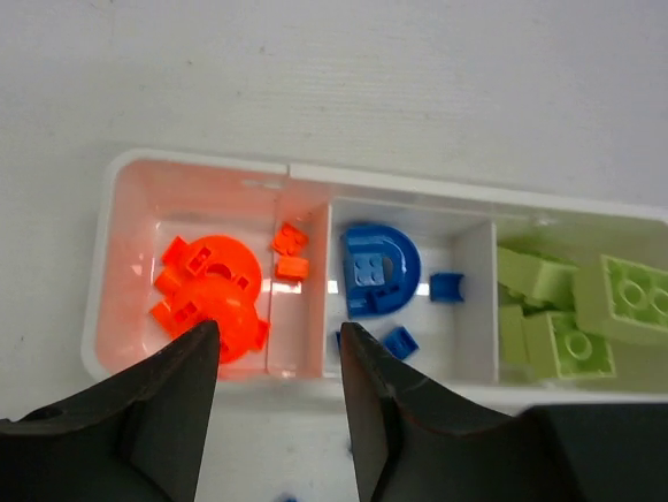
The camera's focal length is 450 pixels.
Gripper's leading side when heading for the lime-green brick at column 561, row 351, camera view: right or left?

Right

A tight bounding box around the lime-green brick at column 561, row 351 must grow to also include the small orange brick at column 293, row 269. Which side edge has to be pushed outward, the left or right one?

Left

